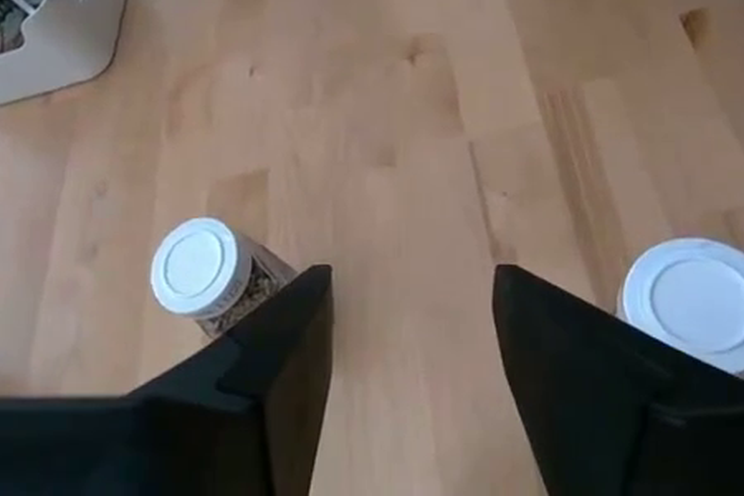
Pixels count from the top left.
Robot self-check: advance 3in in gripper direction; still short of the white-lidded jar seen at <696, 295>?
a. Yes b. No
b
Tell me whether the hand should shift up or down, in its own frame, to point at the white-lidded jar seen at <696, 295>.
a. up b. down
b
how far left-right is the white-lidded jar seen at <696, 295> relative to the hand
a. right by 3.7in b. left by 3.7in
a
